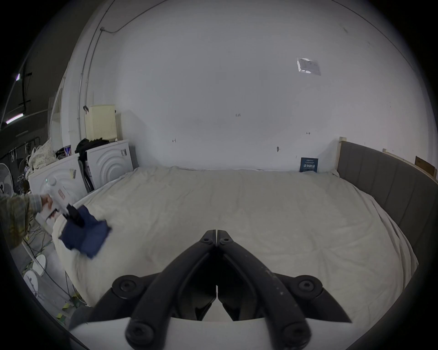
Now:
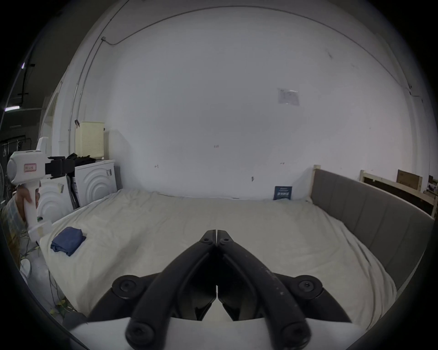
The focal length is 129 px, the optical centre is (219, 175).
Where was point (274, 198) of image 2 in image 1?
[300, 170]
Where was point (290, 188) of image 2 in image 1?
[316, 160]
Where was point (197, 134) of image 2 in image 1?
[216, 103]
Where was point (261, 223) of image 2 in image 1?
[292, 193]
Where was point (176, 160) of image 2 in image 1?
[195, 133]
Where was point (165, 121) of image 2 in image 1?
[180, 93]
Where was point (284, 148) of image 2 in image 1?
[309, 118]
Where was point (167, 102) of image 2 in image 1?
[181, 74]
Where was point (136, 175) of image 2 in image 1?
[152, 152]
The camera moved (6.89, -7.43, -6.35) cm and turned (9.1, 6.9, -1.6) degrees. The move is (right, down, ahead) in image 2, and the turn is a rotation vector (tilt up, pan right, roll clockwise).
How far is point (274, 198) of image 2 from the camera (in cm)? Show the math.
Same point in image 1: (300, 170)
Lens distortion: too large to triangulate
Estimated depth: about 115.1 cm
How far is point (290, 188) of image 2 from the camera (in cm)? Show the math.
Same point in image 1: (316, 160)
Lens distortion: too large to triangulate
Estimated depth: about 111.4 cm
